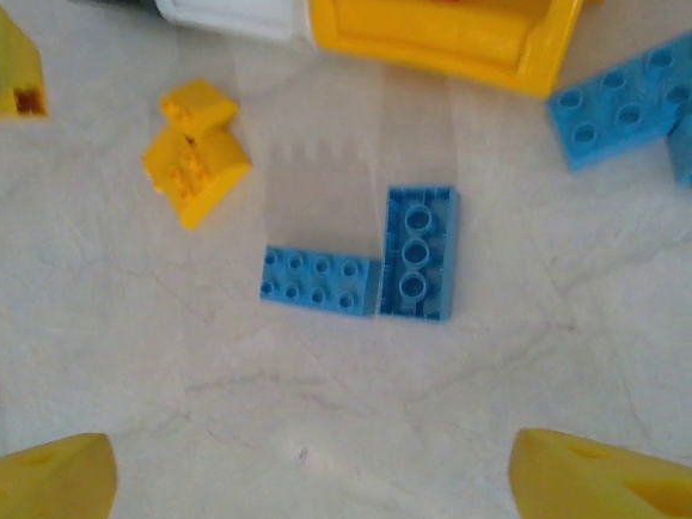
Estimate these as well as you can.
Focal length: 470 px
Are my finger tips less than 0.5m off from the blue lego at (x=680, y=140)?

yes

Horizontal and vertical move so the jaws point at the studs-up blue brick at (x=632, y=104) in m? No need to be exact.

right by 0.13m, up by 0.05m

